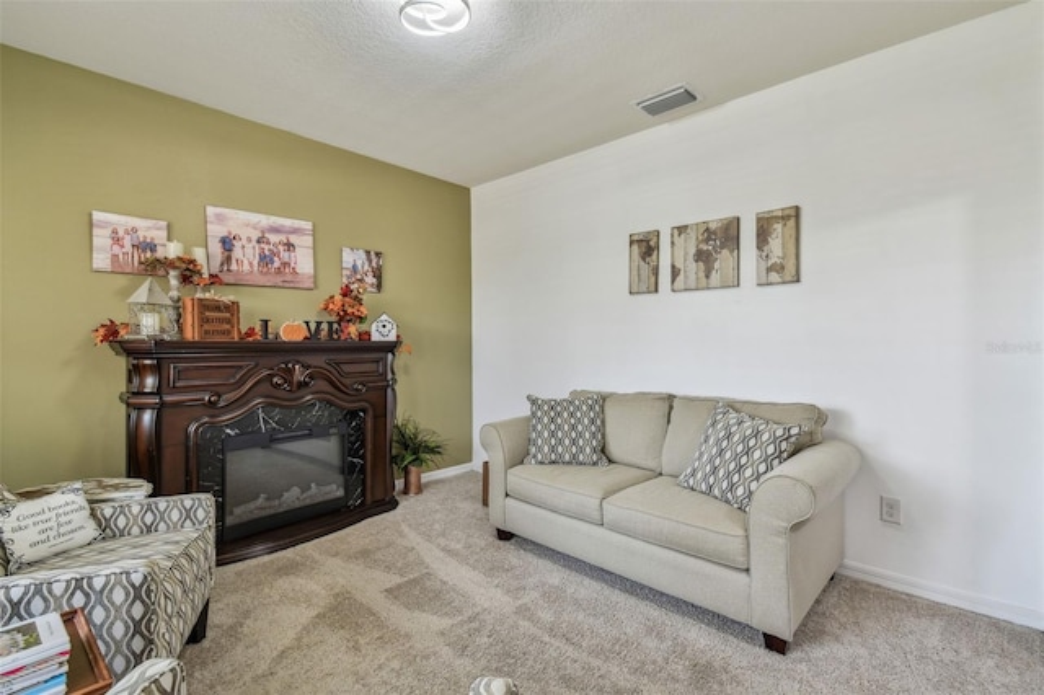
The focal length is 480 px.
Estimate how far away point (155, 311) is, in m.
2.627
